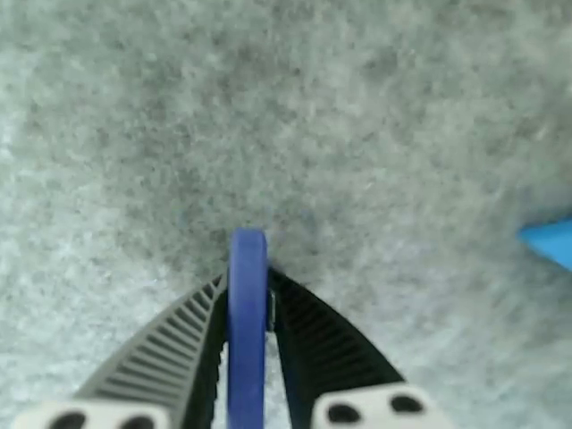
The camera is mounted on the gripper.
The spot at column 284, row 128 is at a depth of 11.7 cm.
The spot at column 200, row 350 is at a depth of 8.9 cm.
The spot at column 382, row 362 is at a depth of 8.7 cm.
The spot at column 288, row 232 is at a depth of 12.9 cm.
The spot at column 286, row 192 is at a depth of 12.4 cm.
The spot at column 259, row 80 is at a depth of 11.3 cm.
